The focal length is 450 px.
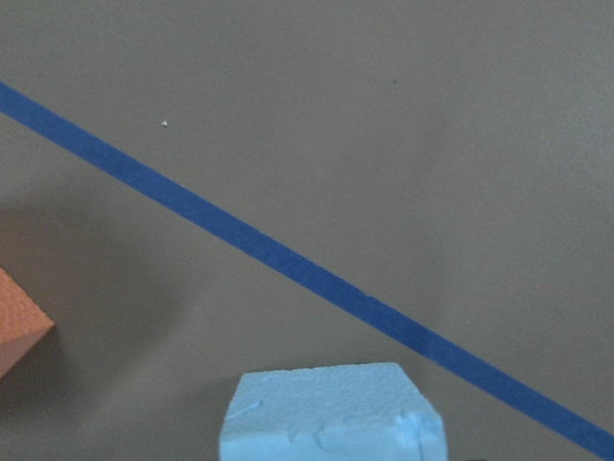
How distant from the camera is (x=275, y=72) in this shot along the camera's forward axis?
0.565ft

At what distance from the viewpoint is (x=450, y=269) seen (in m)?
0.173

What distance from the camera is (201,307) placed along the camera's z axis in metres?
0.171

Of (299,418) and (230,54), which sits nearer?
(299,418)

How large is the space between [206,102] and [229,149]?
0.066 feet

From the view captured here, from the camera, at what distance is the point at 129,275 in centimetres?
17.1

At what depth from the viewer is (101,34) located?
0.171 m

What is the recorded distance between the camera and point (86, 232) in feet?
0.560

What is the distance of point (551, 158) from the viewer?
173 millimetres

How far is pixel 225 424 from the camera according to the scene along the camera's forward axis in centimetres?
12.0

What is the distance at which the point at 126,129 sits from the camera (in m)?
0.171

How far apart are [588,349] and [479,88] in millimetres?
110

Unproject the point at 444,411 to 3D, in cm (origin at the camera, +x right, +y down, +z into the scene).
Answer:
(5.3, 6.9, 17.2)

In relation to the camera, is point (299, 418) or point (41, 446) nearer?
point (299, 418)

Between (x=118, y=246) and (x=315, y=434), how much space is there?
10.5cm

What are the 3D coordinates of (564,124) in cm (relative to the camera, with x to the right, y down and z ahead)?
(10.1, -4.2, 17.4)

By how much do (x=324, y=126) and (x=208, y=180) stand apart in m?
0.049

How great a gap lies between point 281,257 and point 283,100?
6.1cm

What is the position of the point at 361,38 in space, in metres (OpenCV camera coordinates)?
(0.021, -0.075, 0.173)

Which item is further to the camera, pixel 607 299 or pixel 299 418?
pixel 607 299

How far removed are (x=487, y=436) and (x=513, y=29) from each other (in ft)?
0.521
